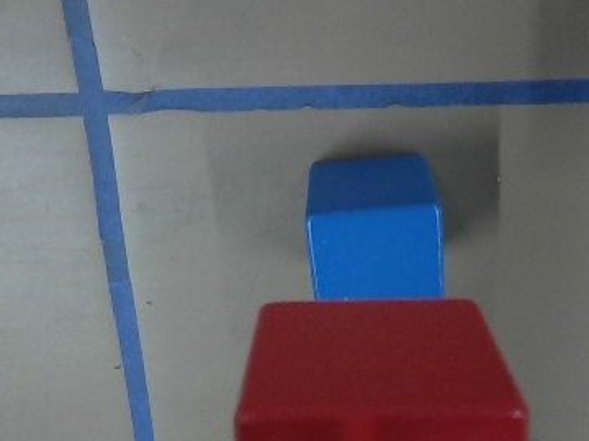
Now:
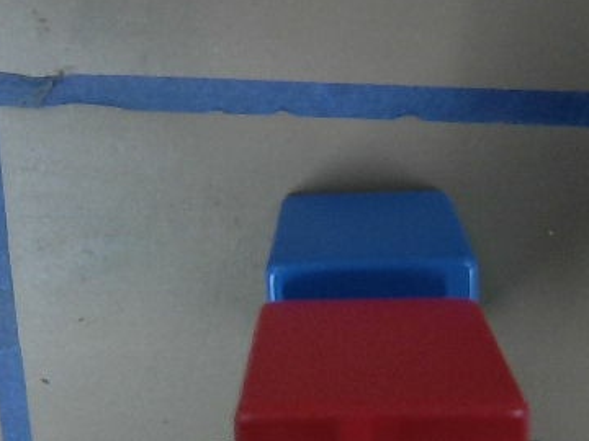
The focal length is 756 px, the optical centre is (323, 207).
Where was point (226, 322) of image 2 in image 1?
[275, 254]
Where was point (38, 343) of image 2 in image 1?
[143, 277]
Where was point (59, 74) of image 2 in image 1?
[152, 90]
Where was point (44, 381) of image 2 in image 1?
[149, 303]
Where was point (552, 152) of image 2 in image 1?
[495, 124]
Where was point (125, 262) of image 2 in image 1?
[202, 216]
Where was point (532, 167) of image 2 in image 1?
[483, 135]
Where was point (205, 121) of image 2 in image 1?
[253, 116]
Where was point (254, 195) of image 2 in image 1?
[290, 165]
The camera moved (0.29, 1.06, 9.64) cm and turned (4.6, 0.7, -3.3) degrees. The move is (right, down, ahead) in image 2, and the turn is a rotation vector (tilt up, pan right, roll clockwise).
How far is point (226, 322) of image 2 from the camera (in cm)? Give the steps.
Same point in image 1: (275, 254)
Lens distortion: small
With the camera's turn undone = (275, 254) rotated by (-4.6, -0.7, 3.3) degrees = (261, 312)
Disparity in x = 261 - 226 = 35 px
Pixels from centre = 261 - 323 = -62 px
Depth = (focal length · move right - pixels from centre · move ahead) / disparity = (756 · 0.29 - (-62) · 9.64) / 35 = (219.24 - (-597.68)) / 35 = 816.92 / 35 = 23.3 cm
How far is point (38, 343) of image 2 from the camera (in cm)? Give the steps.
Same point in image 1: (143, 277)
Lens distortion: small
With the camera's turn undone = (143, 277) rotated by (-4.6, -0.7, 3.3) degrees = (126, 328)
Disparity in x = 126 - 38 = 88 px
Pixels from centre = 126 - 323 = -197 px
Depth = (focal length · move right - pixels from centre · move ahead) / disparity = (756 · 0.29 - (-197) · 9.64) / 88 = (219.24 - (-1899.08)) / 88 = 2118.32 / 88 = 24.1 cm
